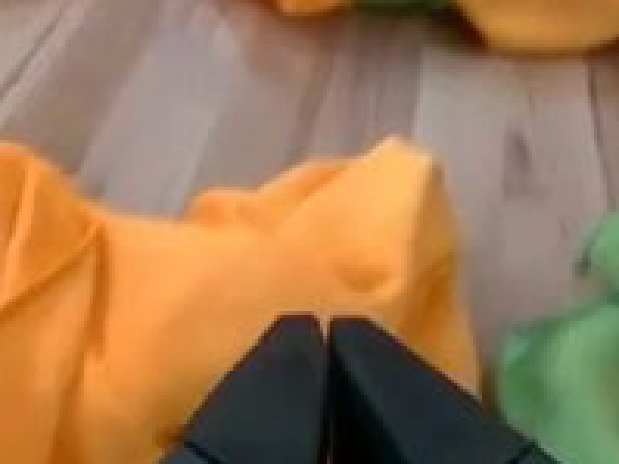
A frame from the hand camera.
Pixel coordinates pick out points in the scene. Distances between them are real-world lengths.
Distance of the point at x=29, y=98 relative to the point at x=48, y=57? Use a full sentence.

The Euclidean distance from the point at x=48, y=57 to the point at x=29, y=98 measures 3.2 centimetres.

Please report the distance between the lens and the point at x=259, y=35. Use a full sentence.

The z-distance from the camera to the point at x=259, y=35 is 50.4 centimetres.

If you measured straight from the point at x=259, y=35 to the point at x=234, y=232 with a ruler, what would you get? Use a full sentence.

As the crow flies, the point at x=259, y=35 to the point at x=234, y=232 is 19.2 centimetres.

